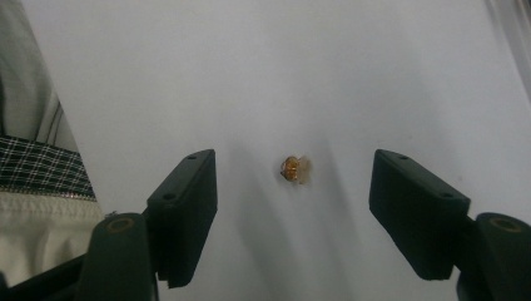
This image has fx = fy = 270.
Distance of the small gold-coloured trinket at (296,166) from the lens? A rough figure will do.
I'd say 0.12 m.
